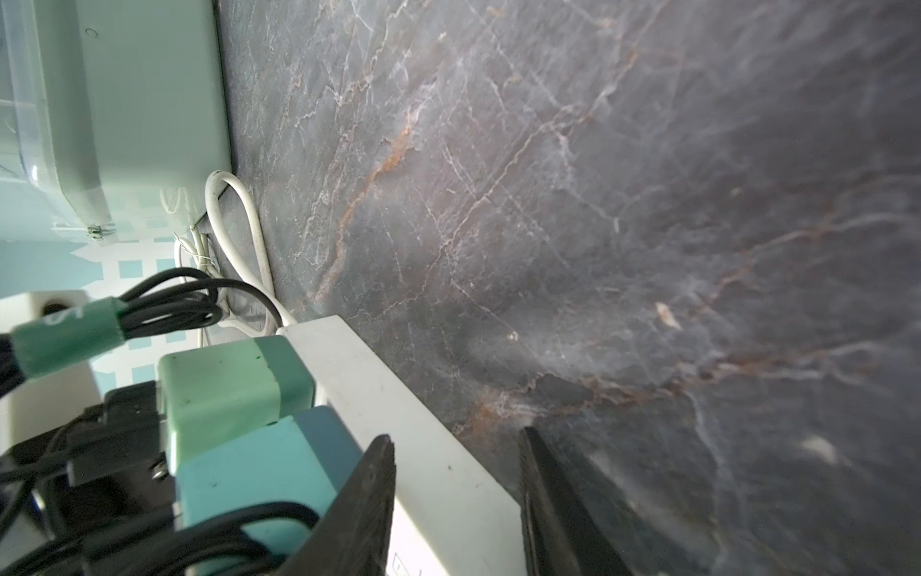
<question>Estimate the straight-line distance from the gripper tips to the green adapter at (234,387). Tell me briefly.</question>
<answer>9.5 centimetres, roughly.</answer>
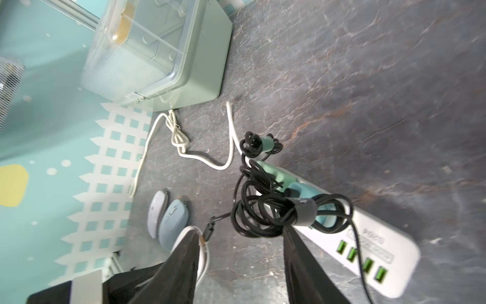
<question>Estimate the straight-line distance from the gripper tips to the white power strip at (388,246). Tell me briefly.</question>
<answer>14.3 centimetres, roughly.</answer>
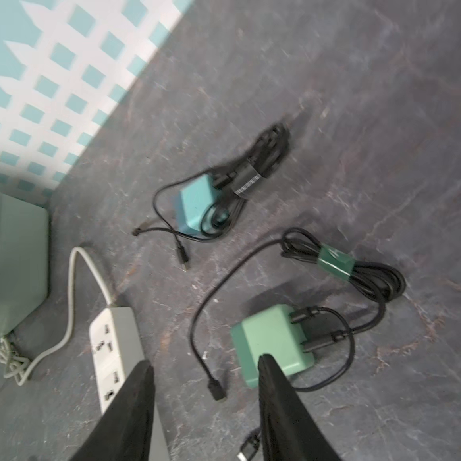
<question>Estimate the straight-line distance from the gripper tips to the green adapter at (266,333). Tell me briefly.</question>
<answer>10.1 centimetres, roughly.</answer>
